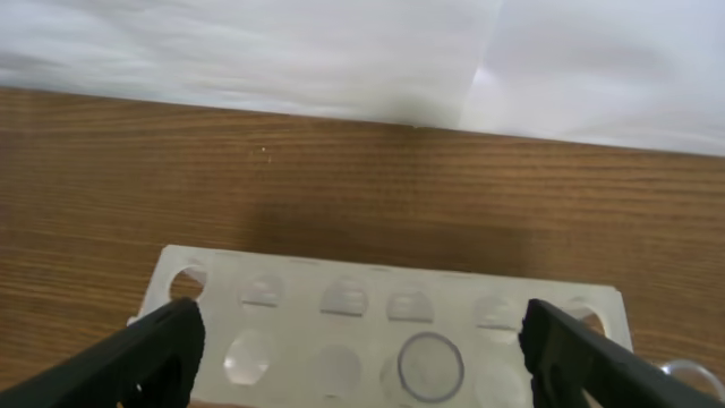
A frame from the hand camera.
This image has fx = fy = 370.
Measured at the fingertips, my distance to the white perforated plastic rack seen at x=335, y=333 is 43 mm.
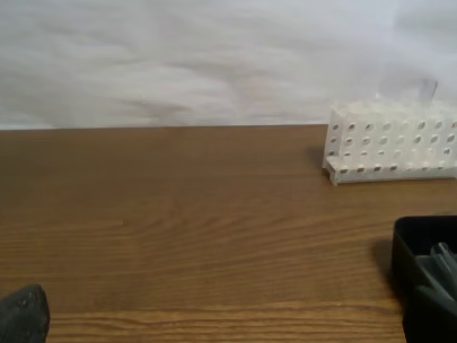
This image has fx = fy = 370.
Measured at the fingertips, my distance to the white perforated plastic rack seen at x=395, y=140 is 415 mm.
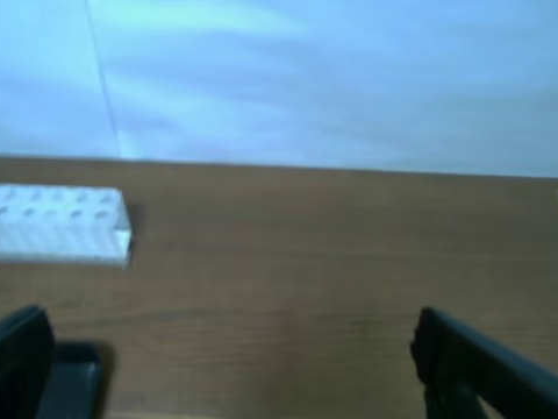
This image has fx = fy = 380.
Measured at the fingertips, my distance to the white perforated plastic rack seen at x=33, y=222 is 416 mm.
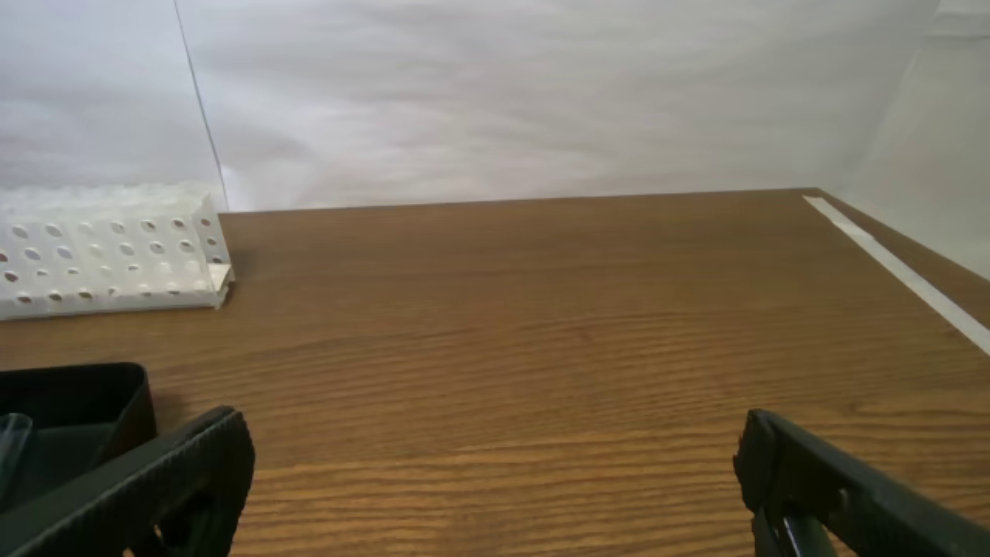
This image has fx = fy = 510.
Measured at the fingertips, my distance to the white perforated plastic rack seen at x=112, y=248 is 436 mm.
